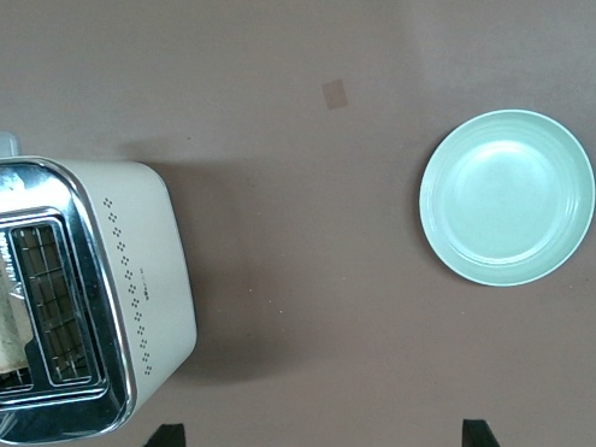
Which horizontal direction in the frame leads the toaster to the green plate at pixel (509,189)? right
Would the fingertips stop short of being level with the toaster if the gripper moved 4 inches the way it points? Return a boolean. true
